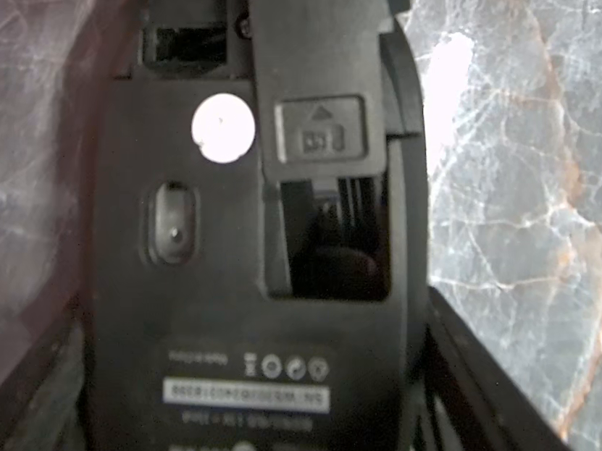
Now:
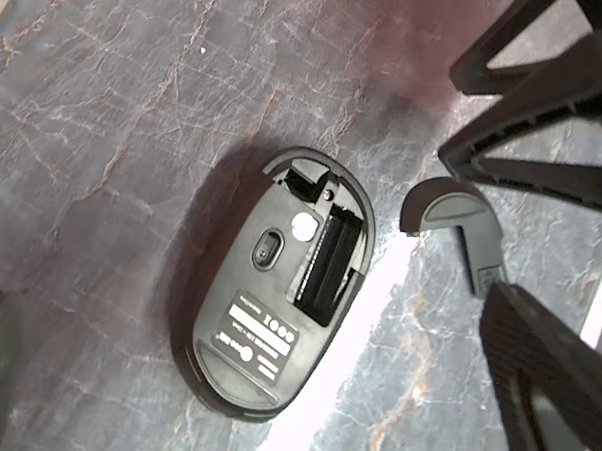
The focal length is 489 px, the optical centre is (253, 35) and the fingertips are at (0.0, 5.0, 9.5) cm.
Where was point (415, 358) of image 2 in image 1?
[590, 279]
